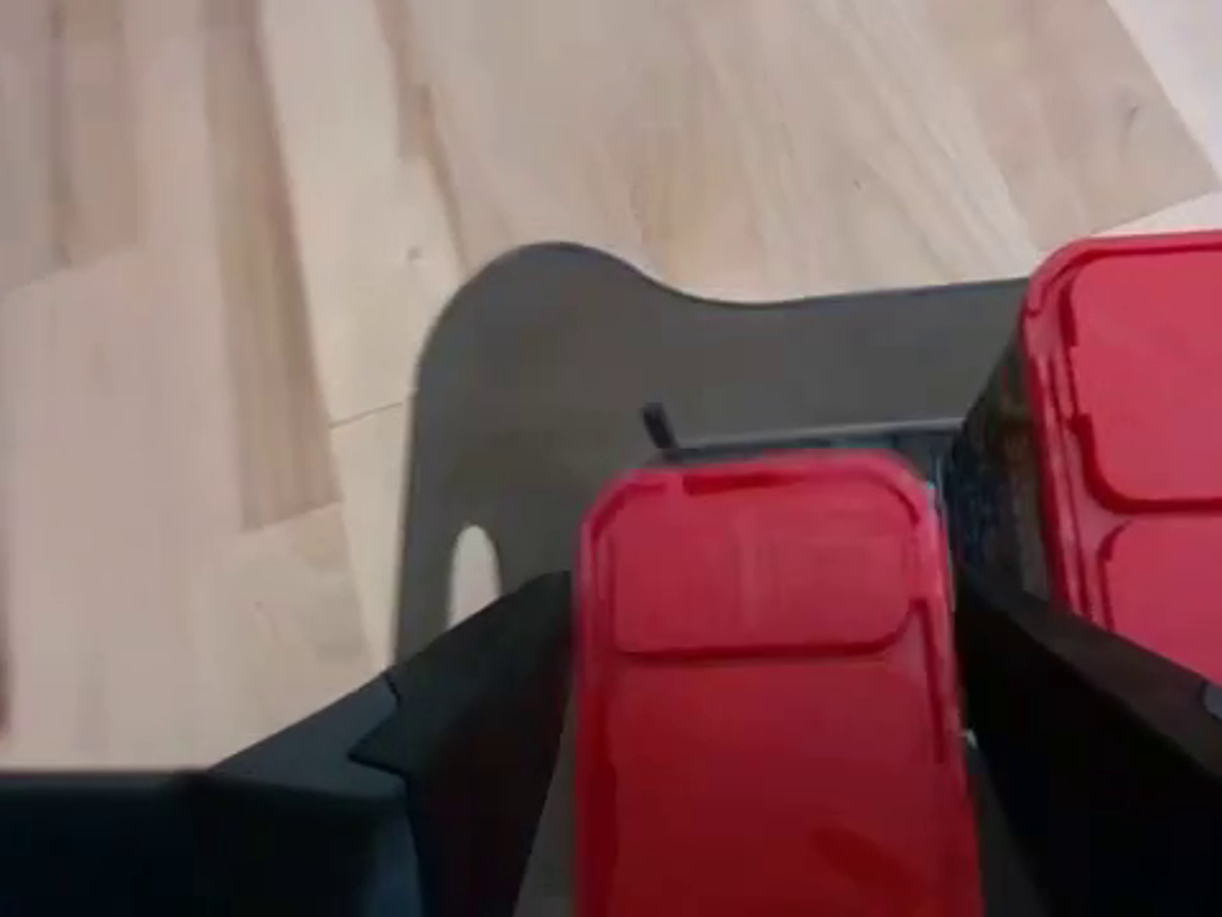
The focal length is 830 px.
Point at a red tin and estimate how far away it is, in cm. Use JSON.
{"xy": [757, 635], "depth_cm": 9.5}
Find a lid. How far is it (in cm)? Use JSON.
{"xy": [757, 551], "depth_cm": 9.9}
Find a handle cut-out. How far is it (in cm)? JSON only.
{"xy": [467, 551], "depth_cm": 20.1}
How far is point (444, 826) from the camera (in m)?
0.064
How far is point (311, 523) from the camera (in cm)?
20.9
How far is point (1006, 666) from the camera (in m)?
0.089
